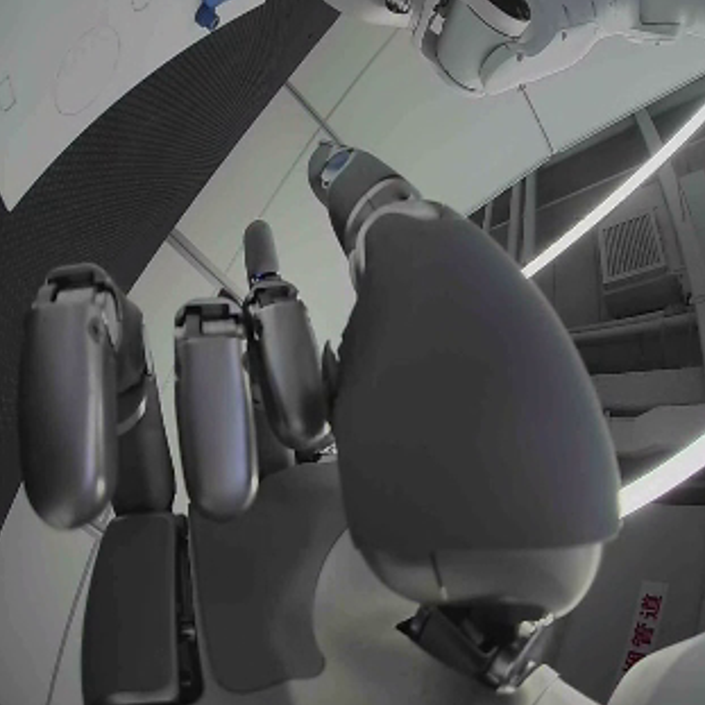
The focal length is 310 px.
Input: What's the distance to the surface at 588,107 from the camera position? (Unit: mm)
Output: Close to 1125 mm.
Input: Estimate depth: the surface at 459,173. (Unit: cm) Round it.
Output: Depth: 157 cm.
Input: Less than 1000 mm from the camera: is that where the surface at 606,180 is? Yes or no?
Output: No
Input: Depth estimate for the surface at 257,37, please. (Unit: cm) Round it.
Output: I'd estimate 41 cm.
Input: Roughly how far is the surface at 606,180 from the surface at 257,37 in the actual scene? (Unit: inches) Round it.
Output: Looks like 167 in.
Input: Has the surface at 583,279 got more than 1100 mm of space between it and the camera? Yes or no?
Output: Yes
